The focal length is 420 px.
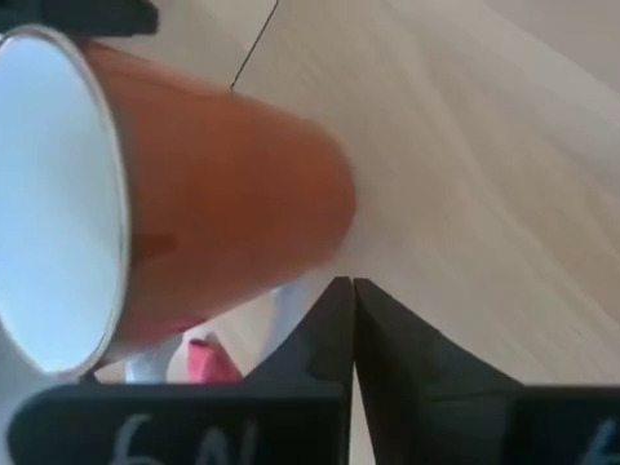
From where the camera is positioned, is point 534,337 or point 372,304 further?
point 534,337

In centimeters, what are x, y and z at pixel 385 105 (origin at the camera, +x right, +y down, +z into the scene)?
(3.2, -5.4, 17.6)

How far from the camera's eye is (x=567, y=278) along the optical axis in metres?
0.144

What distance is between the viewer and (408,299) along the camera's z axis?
0.182 metres

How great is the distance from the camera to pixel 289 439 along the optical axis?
3.6cm

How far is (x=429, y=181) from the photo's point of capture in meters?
0.169

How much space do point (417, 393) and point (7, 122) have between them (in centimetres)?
13.4

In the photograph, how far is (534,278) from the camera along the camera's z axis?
150mm

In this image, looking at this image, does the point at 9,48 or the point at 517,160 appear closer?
the point at 9,48

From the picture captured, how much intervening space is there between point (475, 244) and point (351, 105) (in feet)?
0.262

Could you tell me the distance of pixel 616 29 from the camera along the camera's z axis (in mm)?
159

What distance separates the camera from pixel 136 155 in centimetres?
10.2

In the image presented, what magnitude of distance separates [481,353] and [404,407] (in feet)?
0.370

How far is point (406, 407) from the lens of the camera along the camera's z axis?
67mm

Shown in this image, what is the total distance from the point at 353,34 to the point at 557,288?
13.2 cm

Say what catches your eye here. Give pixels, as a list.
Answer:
- handle (282, 314)

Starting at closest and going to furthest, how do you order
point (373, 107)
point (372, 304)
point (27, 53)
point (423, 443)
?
1. point (423, 443)
2. point (372, 304)
3. point (27, 53)
4. point (373, 107)

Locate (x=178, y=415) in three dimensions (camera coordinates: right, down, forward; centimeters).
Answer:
(-1.1, 1.5, 3.5)
